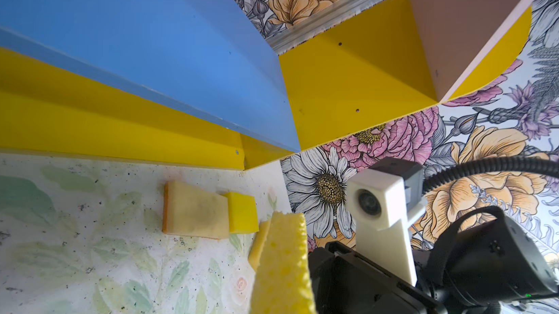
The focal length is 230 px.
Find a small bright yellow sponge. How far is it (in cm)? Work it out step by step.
Position in the image: (242, 208)
Opposite edges: (238, 193), (245, 233)
Size in the image = √((245 - 238)² + (233 - 193)²) = 41 px
Actual size ≈ 7.4 cm
Depth = focal length × actual size / size in the image = 230 × 7.4 / 41 = 41.5 cm
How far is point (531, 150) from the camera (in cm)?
60.3
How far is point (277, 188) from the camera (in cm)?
69.0
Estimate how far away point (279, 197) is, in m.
0.694
